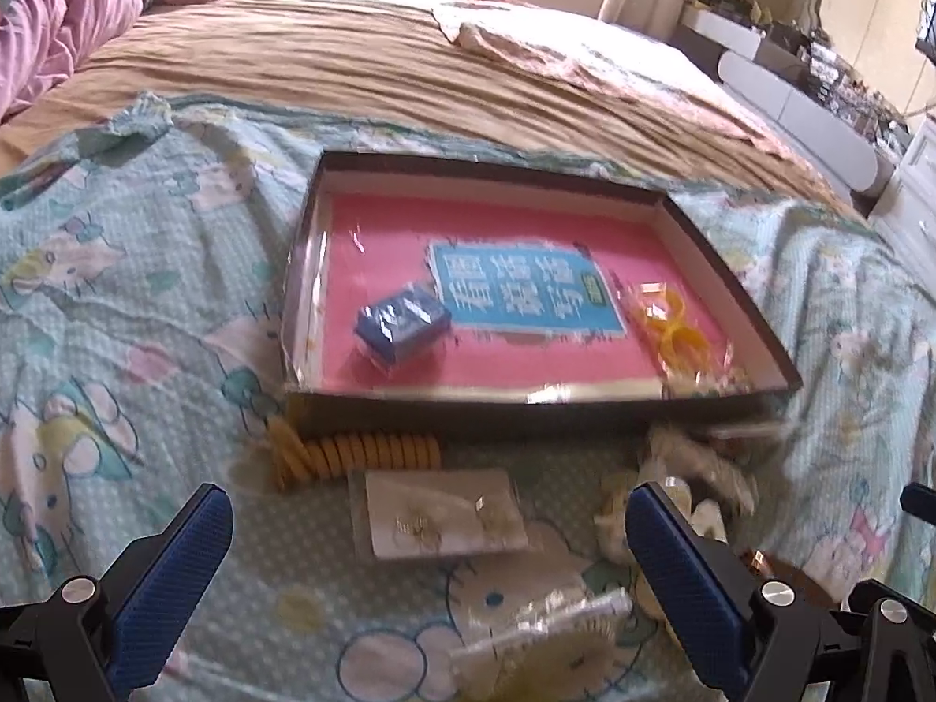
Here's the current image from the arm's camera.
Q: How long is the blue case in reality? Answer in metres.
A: 0.046 meters
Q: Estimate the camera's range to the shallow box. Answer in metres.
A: 0.309 meters
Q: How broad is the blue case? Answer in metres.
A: 0.032 meters
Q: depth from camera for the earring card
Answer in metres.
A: 0.186 meters
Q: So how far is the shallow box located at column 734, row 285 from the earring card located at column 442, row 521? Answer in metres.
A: 0.283 meters
